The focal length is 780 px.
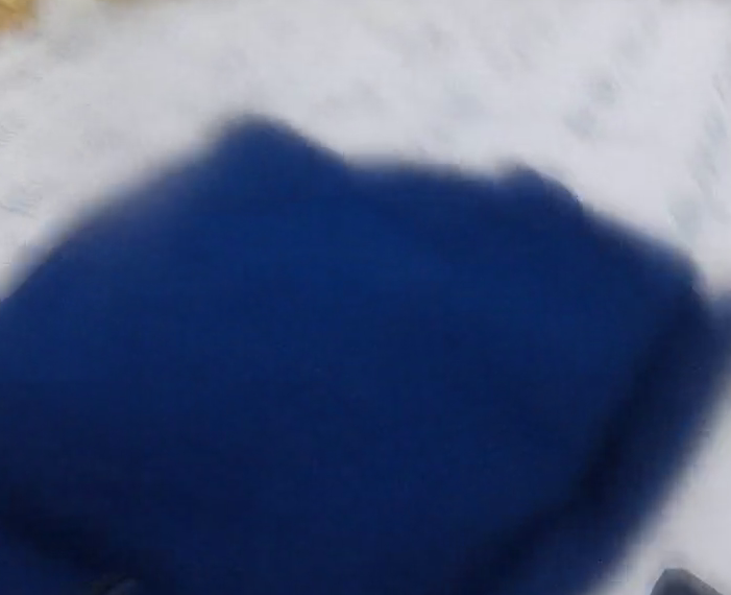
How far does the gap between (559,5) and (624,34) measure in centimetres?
8.7

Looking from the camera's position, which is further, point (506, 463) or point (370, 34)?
point (370, 34)

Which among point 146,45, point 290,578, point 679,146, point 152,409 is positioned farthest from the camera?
point 146,45

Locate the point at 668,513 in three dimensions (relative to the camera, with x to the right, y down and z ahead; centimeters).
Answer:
(7.3, 5.1, 17.3)

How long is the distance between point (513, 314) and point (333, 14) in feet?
1.534

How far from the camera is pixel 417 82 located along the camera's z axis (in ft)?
1.452

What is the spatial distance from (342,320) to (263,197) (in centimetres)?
9.2

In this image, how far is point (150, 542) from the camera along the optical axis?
6.32 inches

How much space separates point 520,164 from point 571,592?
0.757 feet

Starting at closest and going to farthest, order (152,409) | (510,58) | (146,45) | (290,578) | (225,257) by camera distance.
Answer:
(290,578), (152,409), (225,257), (510,58), (146,45)

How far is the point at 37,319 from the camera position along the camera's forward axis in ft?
0.757

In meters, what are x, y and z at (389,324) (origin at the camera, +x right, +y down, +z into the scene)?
(0.006, 0.007, 0.203)

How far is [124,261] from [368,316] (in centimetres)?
9.4

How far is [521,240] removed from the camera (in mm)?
240

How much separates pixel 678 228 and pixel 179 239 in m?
0.187

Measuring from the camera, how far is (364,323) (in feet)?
0.673

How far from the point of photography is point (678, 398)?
183mm

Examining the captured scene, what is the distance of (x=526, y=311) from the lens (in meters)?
0.202

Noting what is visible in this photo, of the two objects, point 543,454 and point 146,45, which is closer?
point 543,454

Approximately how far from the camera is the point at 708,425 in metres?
0.193

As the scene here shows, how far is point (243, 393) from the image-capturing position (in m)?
0.192

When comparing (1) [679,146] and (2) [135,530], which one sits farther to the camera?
(1) [679,146]

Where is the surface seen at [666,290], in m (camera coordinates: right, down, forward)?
(0.087, -0.004, 0.213)
